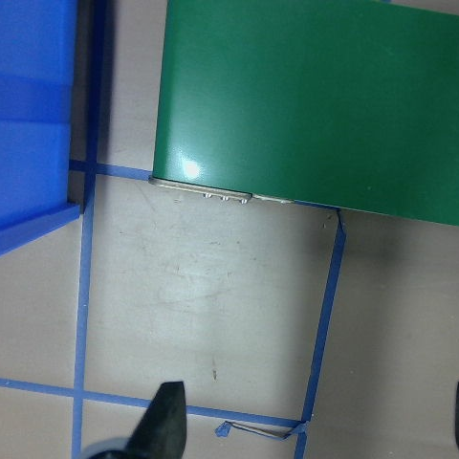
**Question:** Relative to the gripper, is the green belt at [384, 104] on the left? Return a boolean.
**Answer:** false

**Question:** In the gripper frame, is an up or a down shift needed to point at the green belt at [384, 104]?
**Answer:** up

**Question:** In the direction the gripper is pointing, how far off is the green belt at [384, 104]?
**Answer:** 18.1 centimetres

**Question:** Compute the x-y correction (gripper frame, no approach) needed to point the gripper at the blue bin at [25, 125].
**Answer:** left by 20.8 centimetres, then up by 11.7 centimetres

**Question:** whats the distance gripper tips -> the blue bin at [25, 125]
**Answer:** 29.7 centimetres

